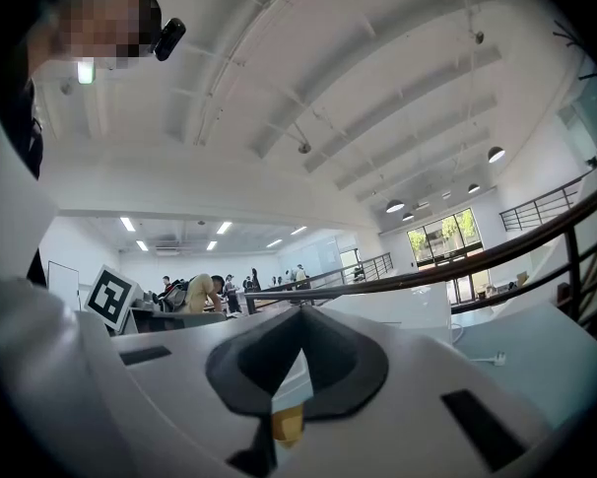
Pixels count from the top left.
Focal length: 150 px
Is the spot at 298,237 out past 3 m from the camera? yes
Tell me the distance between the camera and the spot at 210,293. Close to 1.45 m.
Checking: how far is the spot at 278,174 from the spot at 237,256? ~3.52 m
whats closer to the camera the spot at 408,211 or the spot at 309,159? The closer one is the spot at 309,159.
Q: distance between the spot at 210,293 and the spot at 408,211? About 6.57 m.
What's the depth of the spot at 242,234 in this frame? About 5.11 m from the camera.
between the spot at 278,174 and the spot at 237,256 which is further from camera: The spot at 237,256, by depth.
